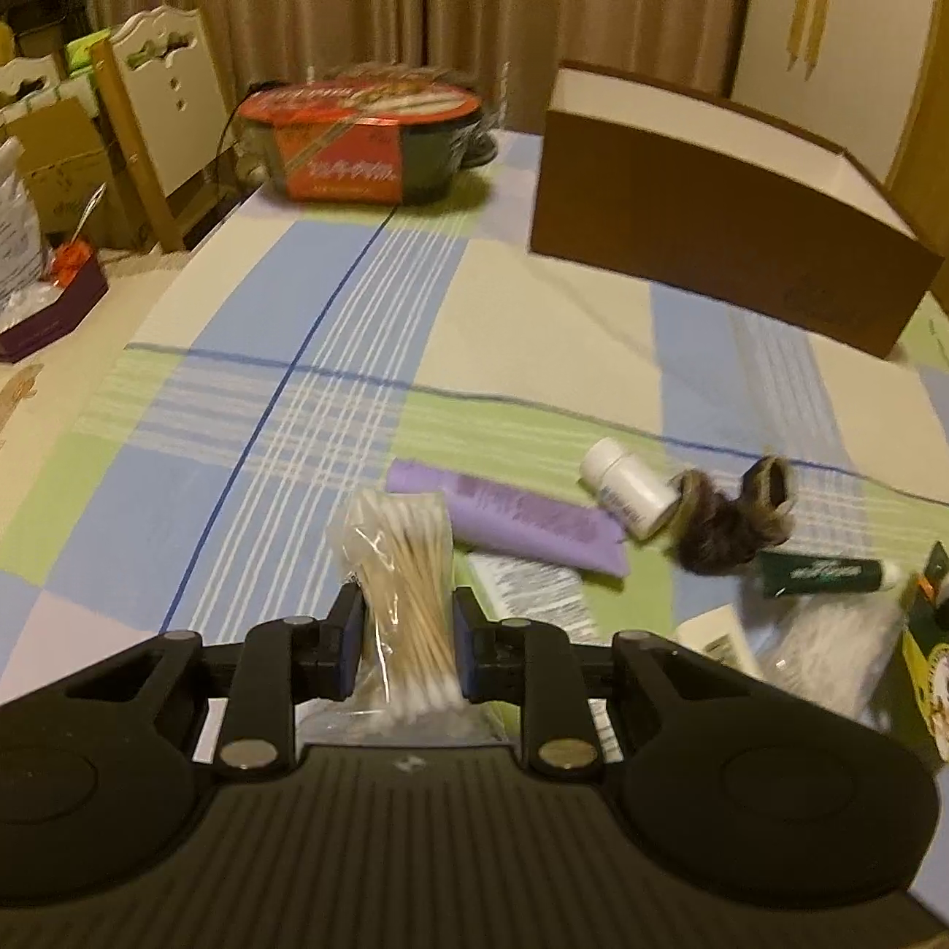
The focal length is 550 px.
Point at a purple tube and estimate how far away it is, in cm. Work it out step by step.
Location: (491, 515)
Opposite edges: (500, 552), (517, 487)
Size in pixels = sqrt((517 - 500)^2 + (552 - 487)^2) = 67 px
True size ≈ 2.9 cm
Depth = focal length * true size / size in pixels = 550 * 2.9 / 67 = 23.8 cm
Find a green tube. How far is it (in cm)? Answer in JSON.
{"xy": [787, 574], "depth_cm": 18.6}
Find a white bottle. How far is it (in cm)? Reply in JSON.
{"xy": [625, 485], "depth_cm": 23.6}
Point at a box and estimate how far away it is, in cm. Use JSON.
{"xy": [65, 163], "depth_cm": 77.9}
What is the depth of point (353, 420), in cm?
28.8
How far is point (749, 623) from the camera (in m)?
0.21
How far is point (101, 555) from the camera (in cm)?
23.5
